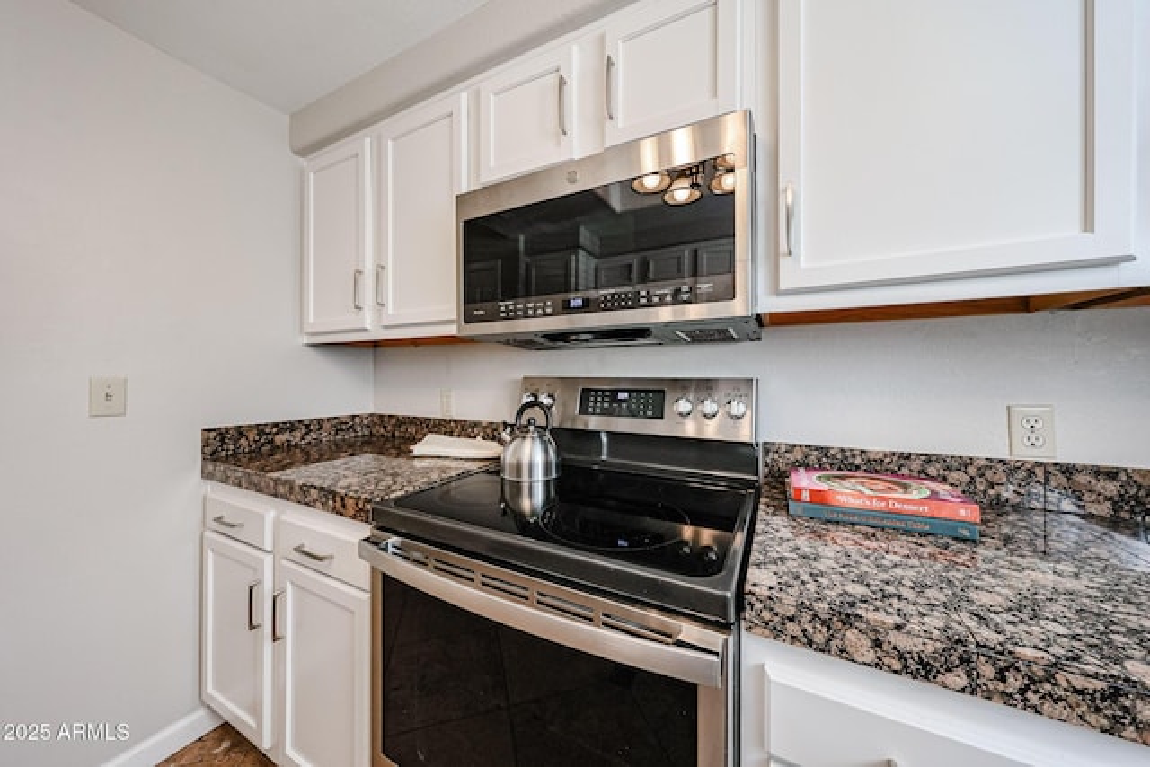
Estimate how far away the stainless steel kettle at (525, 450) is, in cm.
121.2
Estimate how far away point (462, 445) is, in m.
1.514
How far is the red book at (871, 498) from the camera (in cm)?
86.3
